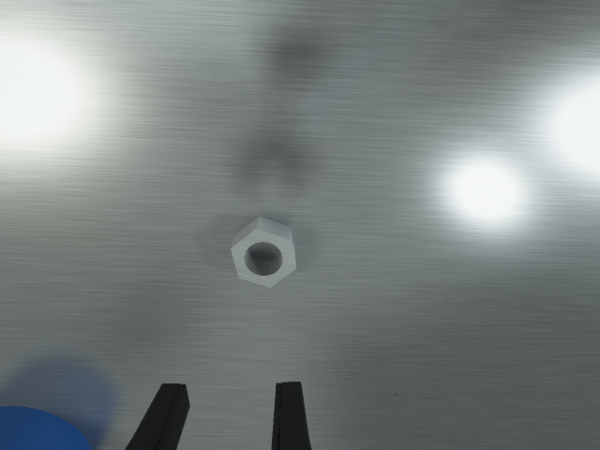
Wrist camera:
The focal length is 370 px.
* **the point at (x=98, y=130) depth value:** 19 cm
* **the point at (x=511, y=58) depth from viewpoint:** 18 cm
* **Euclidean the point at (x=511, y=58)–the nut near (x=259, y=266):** 17 cm
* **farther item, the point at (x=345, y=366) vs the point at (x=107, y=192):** the point at (x=345, y=366)
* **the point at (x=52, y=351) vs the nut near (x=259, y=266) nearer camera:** the nut near (x=259, y=266)
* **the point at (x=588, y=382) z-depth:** 27 cm
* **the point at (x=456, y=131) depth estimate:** 19 cm
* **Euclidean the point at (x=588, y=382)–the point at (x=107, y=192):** 34 cm
